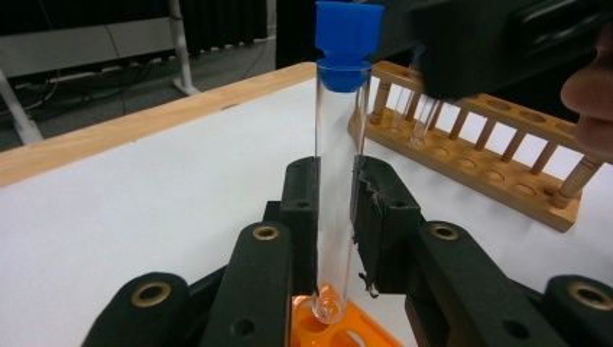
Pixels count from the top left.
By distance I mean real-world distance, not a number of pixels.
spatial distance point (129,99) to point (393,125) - 1.71 m
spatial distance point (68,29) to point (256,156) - 1.47 m
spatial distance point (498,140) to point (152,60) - 2.15 m
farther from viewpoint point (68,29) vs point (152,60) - point (152,60)
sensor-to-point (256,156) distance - 0.34 m
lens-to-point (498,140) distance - 0.41 m
